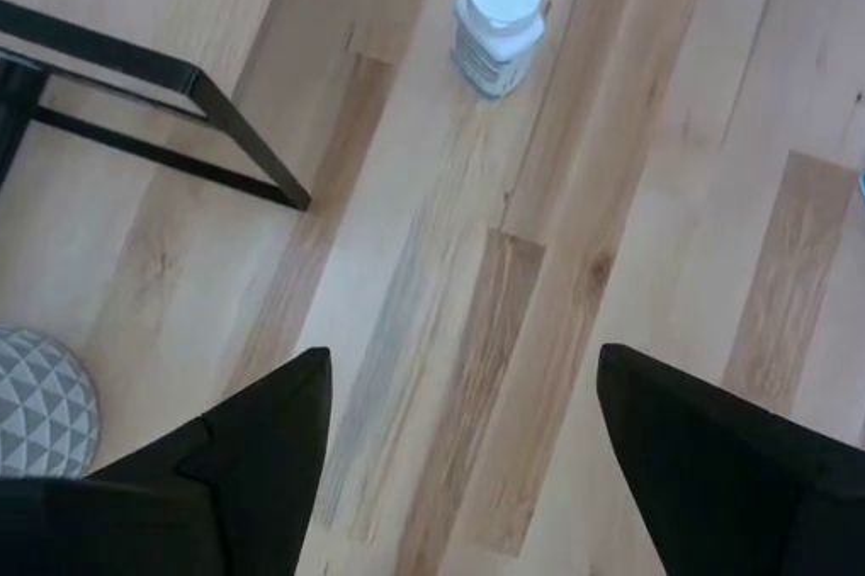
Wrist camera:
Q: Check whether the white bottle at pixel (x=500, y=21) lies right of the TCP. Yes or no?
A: yes
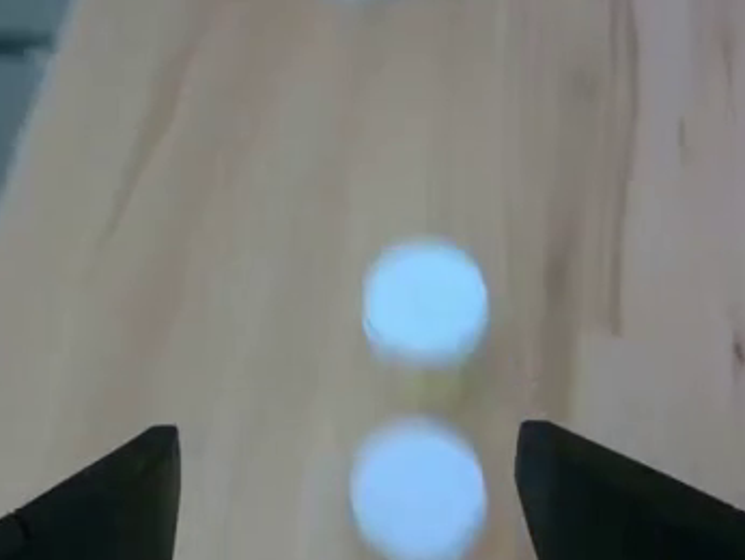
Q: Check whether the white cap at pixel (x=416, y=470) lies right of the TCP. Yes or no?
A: yes
